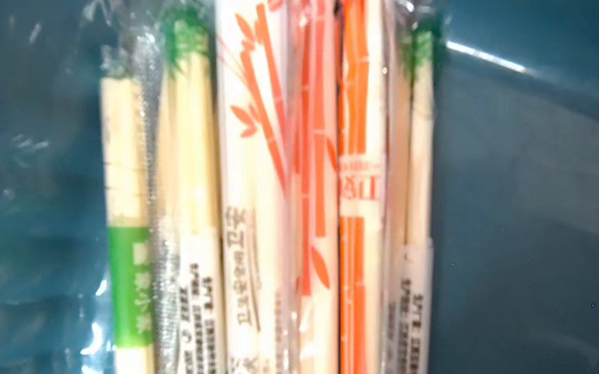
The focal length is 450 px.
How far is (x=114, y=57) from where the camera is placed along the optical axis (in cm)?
10.9

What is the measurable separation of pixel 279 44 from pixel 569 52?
2.23 inches

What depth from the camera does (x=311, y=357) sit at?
0.317 ft

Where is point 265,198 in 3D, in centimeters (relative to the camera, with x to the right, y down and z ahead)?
(-0.7, 0.3, 9.7)

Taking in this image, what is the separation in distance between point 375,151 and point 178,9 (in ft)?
0.16

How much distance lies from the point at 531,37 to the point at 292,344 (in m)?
0.08

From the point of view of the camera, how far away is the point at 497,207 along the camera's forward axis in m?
0.09

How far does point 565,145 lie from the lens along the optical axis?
8.7cm

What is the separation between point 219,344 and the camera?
102 millimetres

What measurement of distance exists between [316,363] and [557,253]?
5.7cm

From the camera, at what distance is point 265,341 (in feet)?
0.32

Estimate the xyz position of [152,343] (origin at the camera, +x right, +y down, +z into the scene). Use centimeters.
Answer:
(-3.5, 3.6, 11.1)

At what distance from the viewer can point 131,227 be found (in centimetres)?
10.9

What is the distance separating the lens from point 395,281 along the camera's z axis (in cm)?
9.8

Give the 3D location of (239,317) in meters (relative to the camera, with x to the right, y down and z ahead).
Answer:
(-0.013, 0.027, 0.099)

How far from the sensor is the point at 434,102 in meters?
0.10

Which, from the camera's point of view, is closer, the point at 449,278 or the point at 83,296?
the point at 449,278

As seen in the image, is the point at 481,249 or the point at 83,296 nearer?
the point at 481,249

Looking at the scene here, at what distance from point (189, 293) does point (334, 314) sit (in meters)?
0.03

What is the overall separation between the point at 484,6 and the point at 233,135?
5.5 cm

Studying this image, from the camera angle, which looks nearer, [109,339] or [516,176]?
[516,176]
